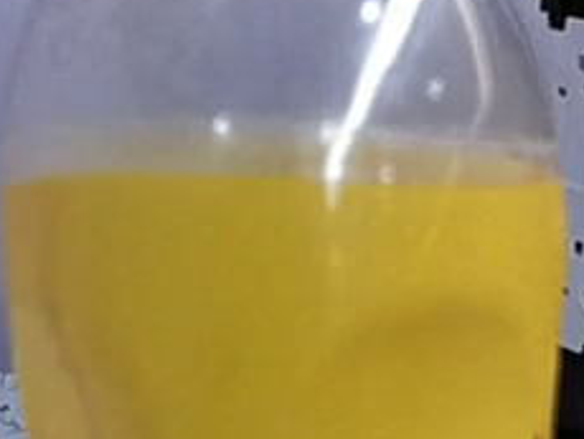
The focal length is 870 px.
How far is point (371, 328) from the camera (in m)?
0.045
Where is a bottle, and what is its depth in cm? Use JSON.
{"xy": [290, 237], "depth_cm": 4.4}
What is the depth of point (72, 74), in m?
0.050
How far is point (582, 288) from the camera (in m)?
0.472
